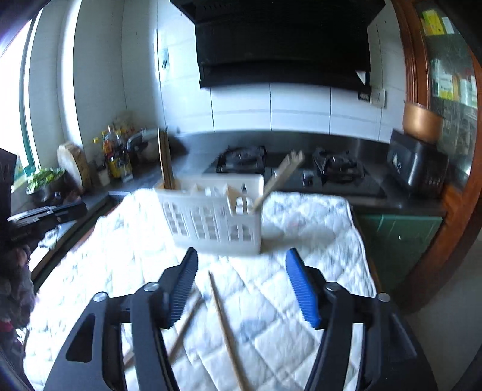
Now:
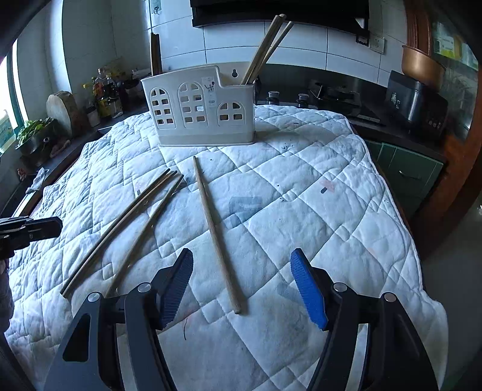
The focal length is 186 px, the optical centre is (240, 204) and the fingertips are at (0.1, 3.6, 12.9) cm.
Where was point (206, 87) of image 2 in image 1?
[217, 212]
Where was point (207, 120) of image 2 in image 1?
[219, 238]
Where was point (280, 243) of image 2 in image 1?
[277, 357]
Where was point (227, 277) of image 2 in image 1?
[240, 379]
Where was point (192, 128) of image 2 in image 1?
[204, 242]
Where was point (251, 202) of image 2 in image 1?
[257, 323]
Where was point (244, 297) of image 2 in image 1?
out of view
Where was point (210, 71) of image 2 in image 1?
[221, 200]
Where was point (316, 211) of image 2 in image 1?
[307, 329]
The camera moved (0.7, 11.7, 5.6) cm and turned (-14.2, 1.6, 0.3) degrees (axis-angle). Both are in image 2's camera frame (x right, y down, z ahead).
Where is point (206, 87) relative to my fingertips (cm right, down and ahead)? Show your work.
Same point in image 1: (217, 212)
Lens distortion: too large to triangulate
Estimated depth: about 23.9 cm
Right of the camera: about -5.1 cm
Down from the camera: about -17.8 cm
From the fingertips = (right, down, depth) - fingertips = (-5.1, -17.8, 23.9) - (0.1, 3.6, 12.9) = (-5.2, -21.4, 11.0) cm
Would the fingertips close on that exact spot? no
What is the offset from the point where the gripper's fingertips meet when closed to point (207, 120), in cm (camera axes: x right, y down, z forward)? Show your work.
Same point in image 1: (219, 238)
Lens distortion: too large to triangulate
Estimated depth: about 28.2 cm
Right of the camera: about -5.4 cm
Down from the camera: about -14.1 cm
From the fingertips = (right, down, depth) - fingertips = (-5.4, -14.1, 28.2) - (0.1, 3.6, 12.9) = (-5.5, -17.7, 15.3) cm
Would the fingertips close on that exact spot? no
